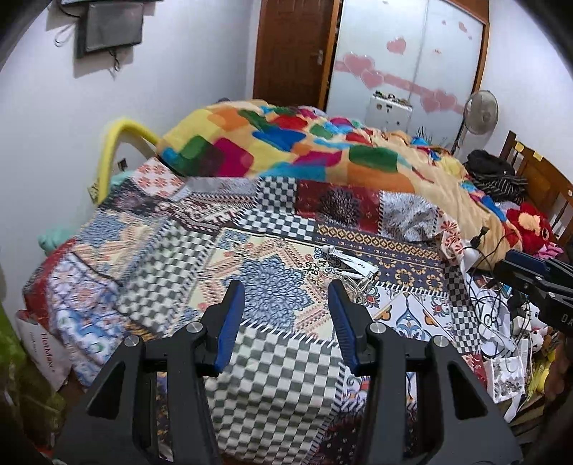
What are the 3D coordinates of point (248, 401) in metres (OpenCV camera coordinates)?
(-0.049, 0.213, 0.211)

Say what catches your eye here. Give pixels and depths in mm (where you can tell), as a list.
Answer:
- fan [481,114]
- white plastic bag [43,347]
- patchwork bedspread [172,272]: 326 mm
- thick multicoloured blanket [304,143]: 658 mm

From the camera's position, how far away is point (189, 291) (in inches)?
12.03

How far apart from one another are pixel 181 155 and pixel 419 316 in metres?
0.734

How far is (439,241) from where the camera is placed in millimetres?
439

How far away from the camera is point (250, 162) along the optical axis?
600 mm

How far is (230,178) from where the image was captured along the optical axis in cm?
57.6

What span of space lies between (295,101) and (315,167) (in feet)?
7.763

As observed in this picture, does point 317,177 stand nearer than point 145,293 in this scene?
No

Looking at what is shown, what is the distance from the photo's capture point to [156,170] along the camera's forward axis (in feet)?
1.933

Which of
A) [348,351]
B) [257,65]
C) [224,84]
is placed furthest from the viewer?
[257,65]

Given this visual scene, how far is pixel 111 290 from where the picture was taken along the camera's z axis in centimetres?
25.1

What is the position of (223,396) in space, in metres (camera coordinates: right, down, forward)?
(-0.080, 0.208, 0.210)

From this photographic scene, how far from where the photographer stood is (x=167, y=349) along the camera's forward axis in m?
0.065

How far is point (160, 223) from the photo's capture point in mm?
378

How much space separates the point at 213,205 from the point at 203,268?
0.557 feet

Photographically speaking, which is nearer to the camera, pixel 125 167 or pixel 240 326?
pixel 240 326

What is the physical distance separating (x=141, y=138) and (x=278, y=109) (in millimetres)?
884
